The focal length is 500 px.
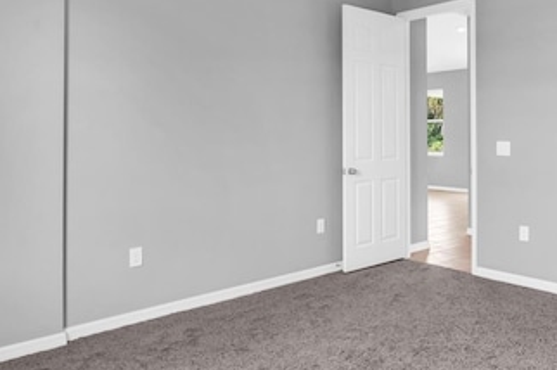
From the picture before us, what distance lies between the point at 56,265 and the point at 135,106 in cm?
106

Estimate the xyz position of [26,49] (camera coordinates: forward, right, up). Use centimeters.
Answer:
(309, -139, 79)

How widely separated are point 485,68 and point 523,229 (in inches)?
54.7

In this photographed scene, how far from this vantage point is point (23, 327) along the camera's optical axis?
3.22 meters

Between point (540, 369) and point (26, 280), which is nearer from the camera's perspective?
point (540, 369)

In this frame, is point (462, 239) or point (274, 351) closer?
point (274, 351)

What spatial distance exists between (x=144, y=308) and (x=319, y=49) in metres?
2.43

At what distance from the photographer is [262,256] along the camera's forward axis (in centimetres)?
415

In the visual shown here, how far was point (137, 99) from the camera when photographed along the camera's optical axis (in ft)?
11.5

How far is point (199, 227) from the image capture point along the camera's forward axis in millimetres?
3830

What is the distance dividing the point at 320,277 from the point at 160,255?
1396 mm

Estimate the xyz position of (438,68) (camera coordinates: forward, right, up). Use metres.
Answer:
(10.40, 3.53, 2.57)

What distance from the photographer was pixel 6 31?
3.03 meters

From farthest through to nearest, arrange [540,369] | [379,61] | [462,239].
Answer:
[462,239]
[379,61]
[540,369]

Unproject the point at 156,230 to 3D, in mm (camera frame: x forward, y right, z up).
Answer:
(3653, -781, -288)

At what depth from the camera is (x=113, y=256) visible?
352 cm

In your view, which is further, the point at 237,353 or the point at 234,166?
the point at 234,166

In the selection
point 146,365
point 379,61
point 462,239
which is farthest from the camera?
point 462,239

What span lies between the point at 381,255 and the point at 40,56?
3.12m

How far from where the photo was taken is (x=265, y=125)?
13.4ft

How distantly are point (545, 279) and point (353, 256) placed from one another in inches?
63.3

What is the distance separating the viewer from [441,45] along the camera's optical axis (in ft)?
26.7

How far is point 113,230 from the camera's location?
3499 mm
